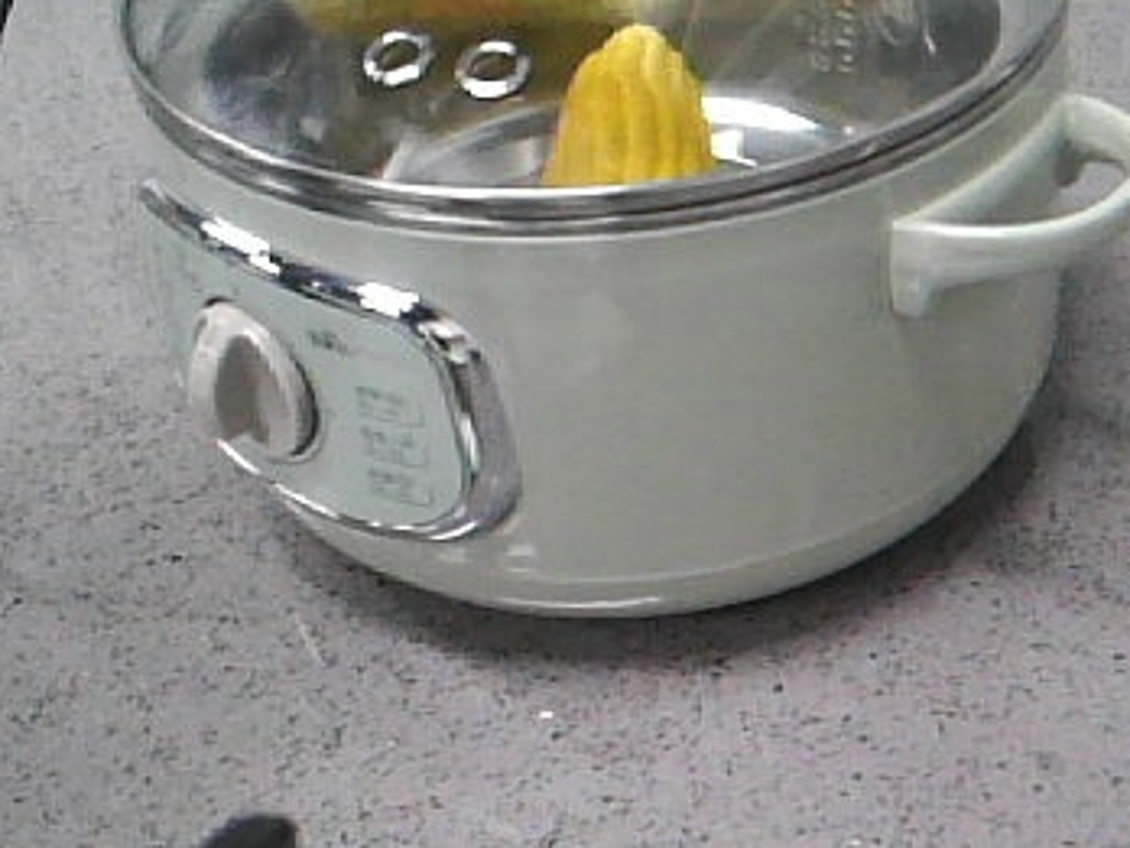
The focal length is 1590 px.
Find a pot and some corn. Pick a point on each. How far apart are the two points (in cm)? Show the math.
Pot: pixel (667, 394), depth ≈ 35.3 cm
Corn: pixel (628, 128), depth ≈ 44.2 cm
Offset across the image ≈ 8.0 cm
Depth offset = 44.2 - 35.3 = 8.9 cm
Total distance = √(offset across the image² + depth offset²) = √(8.0² + 8.9²) = 12.0 cm
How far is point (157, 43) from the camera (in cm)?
39.7
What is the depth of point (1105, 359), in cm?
50.6
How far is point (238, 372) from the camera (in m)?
0.36
